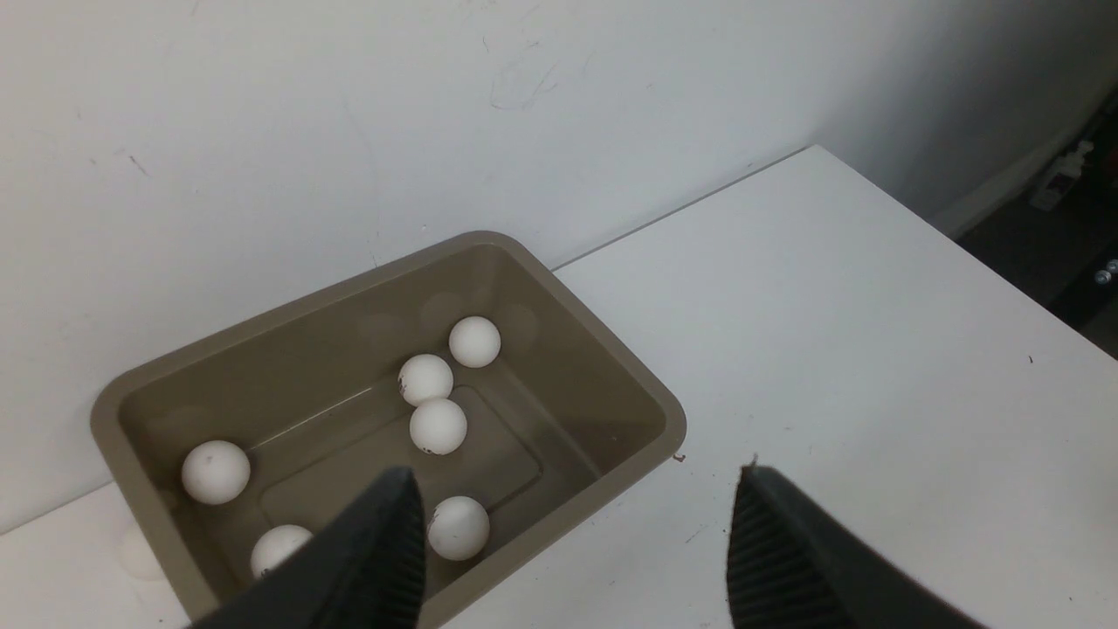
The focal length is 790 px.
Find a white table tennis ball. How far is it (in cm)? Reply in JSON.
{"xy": [215, 466], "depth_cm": 49.3}
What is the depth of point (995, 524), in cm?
62.0
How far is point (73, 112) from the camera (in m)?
0.35
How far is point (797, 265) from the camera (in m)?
0.78
